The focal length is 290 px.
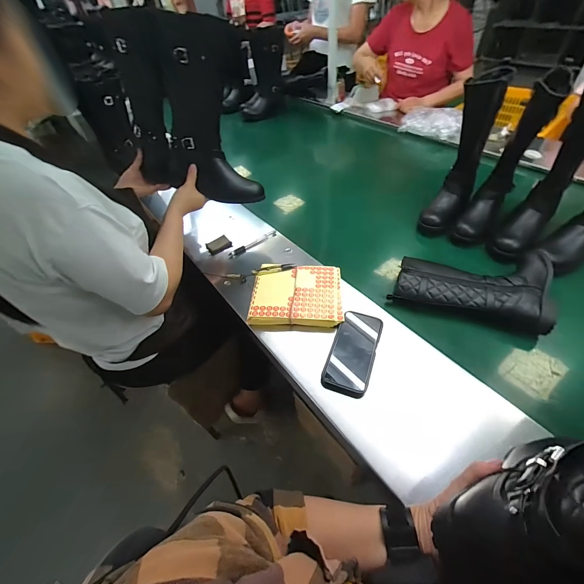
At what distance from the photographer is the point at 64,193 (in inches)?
16.87

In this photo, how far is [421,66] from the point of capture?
130.1 cm

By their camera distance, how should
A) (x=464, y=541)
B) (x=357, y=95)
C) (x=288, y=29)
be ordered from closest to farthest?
(x=464, y=541) < (x=357, y=95) < (x=288, y=29)

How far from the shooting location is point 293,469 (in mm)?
1155

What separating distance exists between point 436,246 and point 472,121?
11.75 inches

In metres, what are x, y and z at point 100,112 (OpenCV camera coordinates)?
(-0.679, -0.636, 1.035)

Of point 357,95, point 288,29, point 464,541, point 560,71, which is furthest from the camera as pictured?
point 288,29

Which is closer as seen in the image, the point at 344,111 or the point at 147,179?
the point at 147,179

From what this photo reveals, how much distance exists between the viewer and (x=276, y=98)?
1594 mm

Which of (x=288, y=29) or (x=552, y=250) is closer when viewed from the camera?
(x=552, y=250)

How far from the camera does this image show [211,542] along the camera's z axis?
0.673 feet

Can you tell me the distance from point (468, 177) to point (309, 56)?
1.38 metres

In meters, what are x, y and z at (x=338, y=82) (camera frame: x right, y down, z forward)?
(0.239, -1.082, 1.502)

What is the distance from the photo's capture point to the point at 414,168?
52.55 inches

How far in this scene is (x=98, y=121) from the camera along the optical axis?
1.04m

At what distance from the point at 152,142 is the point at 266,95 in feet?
3.57

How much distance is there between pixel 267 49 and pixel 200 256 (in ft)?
4.12

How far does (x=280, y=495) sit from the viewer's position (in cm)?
36.8

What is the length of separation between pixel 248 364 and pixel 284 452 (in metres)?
0.38

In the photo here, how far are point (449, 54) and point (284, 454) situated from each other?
5.916ft

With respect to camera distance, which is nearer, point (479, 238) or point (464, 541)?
point (464, 541)

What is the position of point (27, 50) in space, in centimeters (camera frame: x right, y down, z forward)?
(-43.6, -39.8, 48.1)

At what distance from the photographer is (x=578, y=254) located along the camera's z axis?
671 mm
